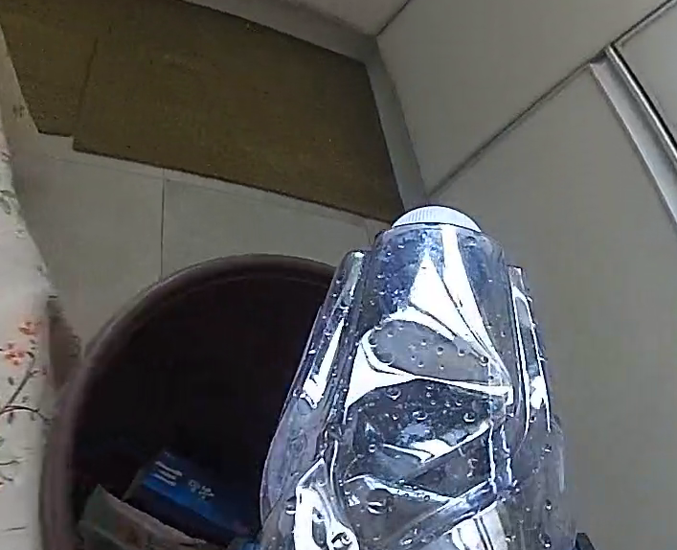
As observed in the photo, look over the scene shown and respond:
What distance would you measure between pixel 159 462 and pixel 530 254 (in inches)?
16.87

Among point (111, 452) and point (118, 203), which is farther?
point (118, 203)

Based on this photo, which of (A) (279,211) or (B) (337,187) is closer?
(A) (279,211)

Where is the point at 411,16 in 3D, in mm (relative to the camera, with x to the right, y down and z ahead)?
(106, -435, 913)

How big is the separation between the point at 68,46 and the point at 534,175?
62.4cm

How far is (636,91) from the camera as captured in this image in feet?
1.75

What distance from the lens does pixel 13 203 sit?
0.28m

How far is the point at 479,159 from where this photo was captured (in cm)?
71.8

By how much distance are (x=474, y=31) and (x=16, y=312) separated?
720mm

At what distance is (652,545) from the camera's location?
421mm

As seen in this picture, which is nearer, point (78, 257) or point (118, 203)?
point (78, 257)

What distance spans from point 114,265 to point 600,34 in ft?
1.90

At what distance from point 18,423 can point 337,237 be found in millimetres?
596

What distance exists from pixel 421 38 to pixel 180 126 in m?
0.40

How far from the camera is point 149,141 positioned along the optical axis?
27.52 inches

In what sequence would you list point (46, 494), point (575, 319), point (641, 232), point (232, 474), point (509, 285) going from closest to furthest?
1. point (509, 285)
2. point (46, 494)
3. point (232, 474)
4. point (641, 232)
5. point (575, 319)

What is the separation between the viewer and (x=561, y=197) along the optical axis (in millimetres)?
595

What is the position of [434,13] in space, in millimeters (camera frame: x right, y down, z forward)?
(136, -420, 865)

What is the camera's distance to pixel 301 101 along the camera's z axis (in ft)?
2.99

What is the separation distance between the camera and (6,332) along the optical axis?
0.774 ft

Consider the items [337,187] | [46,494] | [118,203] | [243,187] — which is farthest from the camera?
[337,187]

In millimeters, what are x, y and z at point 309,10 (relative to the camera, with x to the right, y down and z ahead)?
(-59, -456, 938)

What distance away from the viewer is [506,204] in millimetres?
664
